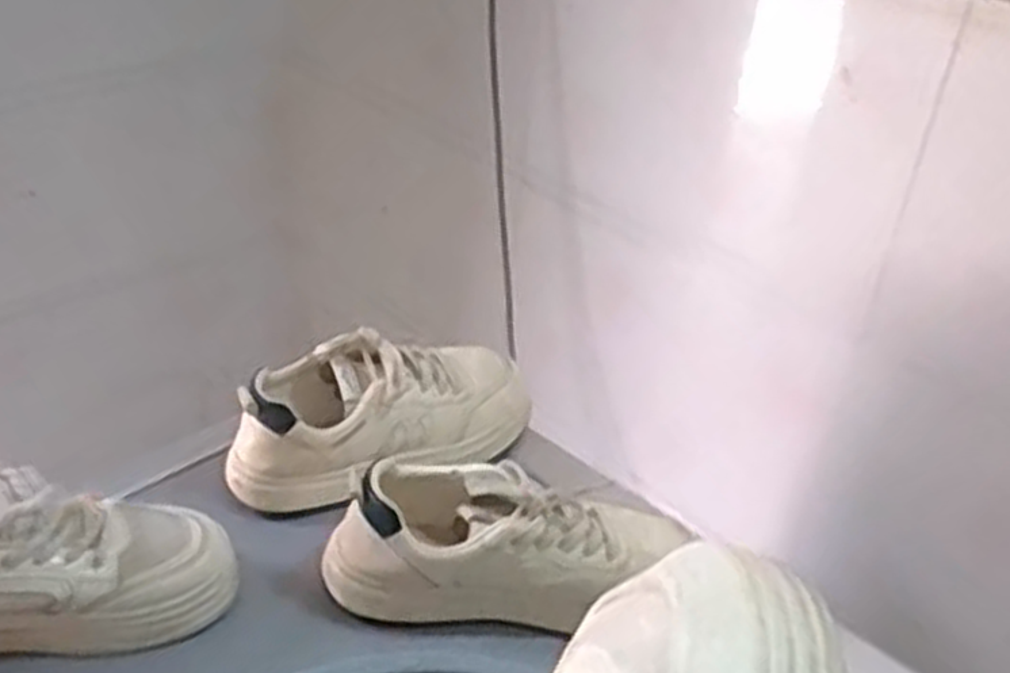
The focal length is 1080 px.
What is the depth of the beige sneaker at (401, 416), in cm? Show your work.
Edges: (224, 465), (522, 377)
Physical size parallel to the image plane ≈ 23.1 cm
Size in the image = √((522 − 224)² + (465 − 377)²) = 311 px
Distance = focal length × physical size / size in the image = 1080 × 23.1 / 311 = 80.2 cm
